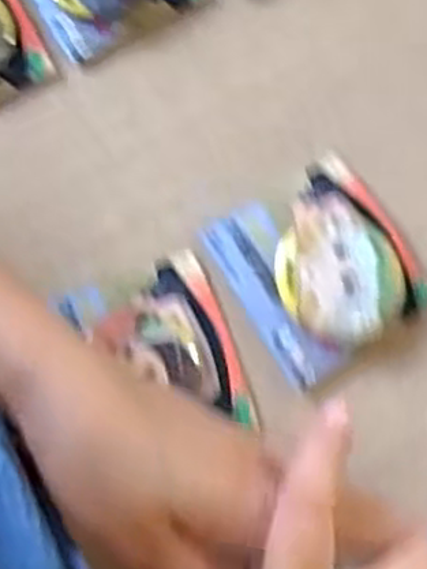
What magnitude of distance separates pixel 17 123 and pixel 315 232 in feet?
0.51

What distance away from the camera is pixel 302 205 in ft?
1.49

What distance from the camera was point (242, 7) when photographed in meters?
0.48

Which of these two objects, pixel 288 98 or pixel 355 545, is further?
pixel 288 98

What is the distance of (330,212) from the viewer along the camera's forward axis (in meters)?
0.46

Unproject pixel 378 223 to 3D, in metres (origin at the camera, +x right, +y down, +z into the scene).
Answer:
(0.078, -0.030, 0.457)

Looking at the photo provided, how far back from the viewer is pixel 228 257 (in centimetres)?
44.5

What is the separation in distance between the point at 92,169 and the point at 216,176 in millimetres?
61

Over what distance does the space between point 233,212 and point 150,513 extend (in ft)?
0.60

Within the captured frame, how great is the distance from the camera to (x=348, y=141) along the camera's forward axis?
46.6 centimetres

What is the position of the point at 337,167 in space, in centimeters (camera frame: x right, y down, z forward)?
(6.0, -5.7, 46.3)

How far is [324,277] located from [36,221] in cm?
13.8

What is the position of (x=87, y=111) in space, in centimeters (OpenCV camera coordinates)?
(-6.3, -8.7, 46.5)

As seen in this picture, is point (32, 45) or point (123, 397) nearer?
point (123, 397)

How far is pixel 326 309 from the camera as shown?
1.430 ft

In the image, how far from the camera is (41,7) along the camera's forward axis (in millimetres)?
471

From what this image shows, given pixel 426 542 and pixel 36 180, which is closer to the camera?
pixel 426 542

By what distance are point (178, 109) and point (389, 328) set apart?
0.15 meters

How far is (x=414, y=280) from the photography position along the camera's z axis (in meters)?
0.45

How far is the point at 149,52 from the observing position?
1.551 feet

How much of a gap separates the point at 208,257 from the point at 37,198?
0.09m
